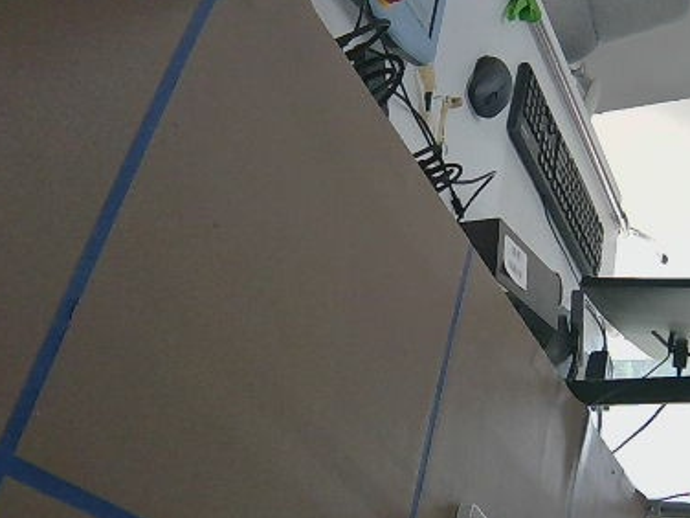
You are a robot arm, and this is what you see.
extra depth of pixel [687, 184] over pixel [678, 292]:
1.56 m
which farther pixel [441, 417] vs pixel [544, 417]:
pixel [544, 417]
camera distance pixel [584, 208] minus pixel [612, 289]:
0.46 m
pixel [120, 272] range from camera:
0.48 m
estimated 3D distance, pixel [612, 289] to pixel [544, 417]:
0.19 m
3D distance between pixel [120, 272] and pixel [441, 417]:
0.40 m
